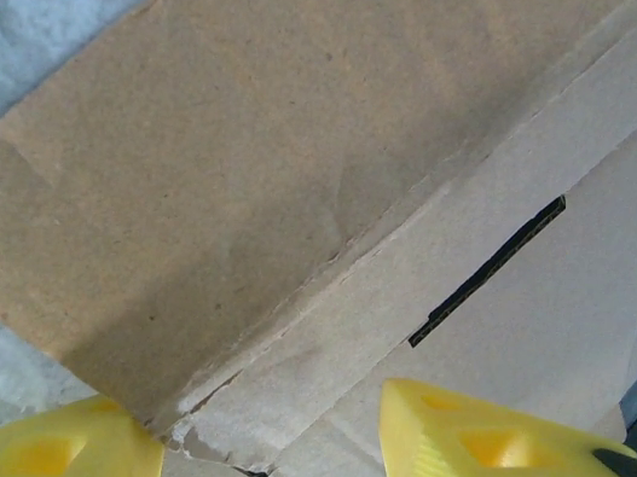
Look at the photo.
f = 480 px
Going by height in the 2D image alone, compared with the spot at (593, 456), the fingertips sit higher.
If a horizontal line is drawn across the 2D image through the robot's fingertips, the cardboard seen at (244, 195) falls above it.
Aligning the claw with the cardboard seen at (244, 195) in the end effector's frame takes 0.004 m left and 0.042 m up.
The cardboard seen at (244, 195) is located 0.042 m from the end effector's fingertips.
